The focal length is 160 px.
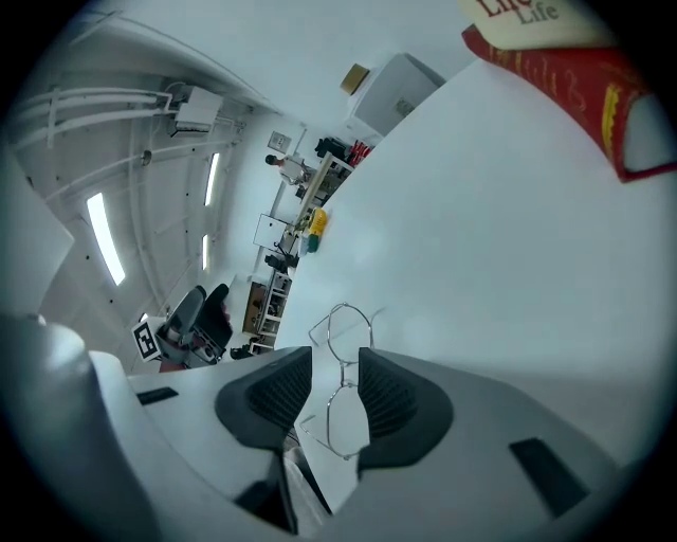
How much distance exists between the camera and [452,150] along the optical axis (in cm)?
12.7

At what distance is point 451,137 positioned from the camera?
130 millimetres

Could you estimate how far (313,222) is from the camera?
1.550 ft

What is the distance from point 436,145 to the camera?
5.93 inches

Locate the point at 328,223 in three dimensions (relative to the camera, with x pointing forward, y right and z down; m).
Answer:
(0.464, -0.025, -0.136)

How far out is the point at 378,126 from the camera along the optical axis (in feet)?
1.290

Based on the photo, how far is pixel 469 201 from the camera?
0.102 meters

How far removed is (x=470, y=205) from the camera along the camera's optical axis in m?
0.100

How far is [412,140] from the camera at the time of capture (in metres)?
0.203

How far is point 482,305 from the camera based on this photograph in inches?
2.97
